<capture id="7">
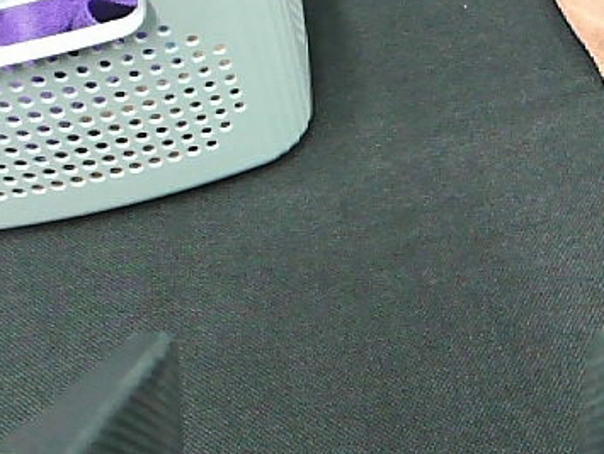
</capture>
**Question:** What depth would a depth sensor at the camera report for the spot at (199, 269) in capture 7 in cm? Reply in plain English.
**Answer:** 45.2 centimetres or so.

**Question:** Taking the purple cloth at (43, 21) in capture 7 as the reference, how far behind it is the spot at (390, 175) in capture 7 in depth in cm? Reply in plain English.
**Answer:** 6.1 centimetres.

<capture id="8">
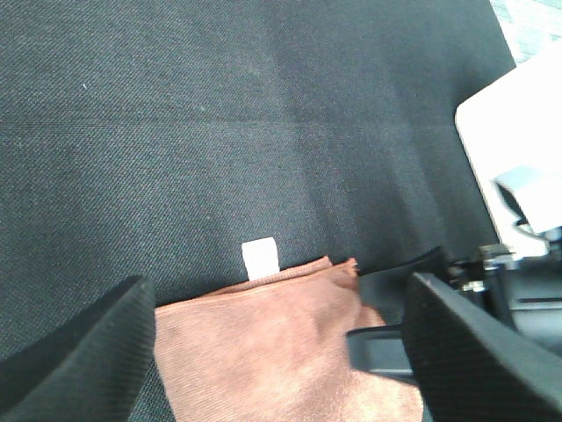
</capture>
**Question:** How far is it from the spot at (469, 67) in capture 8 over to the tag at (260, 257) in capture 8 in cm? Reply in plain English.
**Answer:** The distance is about 42.7 centimetres.

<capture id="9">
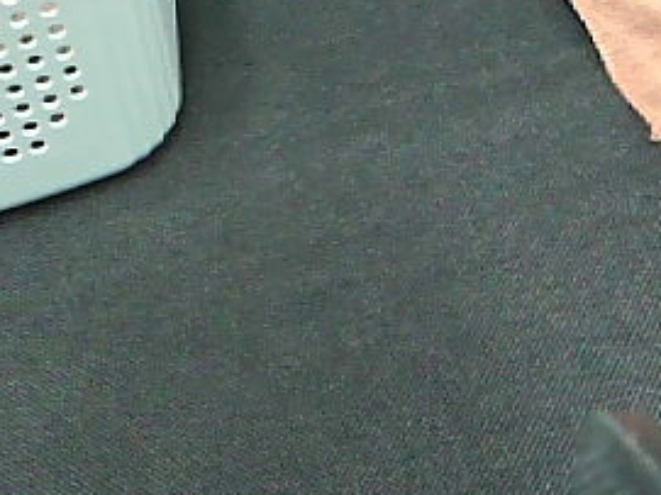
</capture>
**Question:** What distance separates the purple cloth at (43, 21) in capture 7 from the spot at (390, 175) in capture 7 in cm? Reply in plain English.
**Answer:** About 19.3 centimetres apart.

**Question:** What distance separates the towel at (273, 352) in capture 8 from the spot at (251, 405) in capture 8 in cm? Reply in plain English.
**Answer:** ~3.6 centimetres

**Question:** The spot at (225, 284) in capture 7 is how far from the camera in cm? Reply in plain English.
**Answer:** About 44.4 centimetres from the camera.

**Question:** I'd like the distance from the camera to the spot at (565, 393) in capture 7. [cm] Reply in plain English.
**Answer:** Approximately 37.3 centimetres.

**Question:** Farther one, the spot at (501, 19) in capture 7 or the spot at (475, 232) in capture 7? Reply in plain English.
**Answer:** I think the spot at (501, 19) in capture 7.

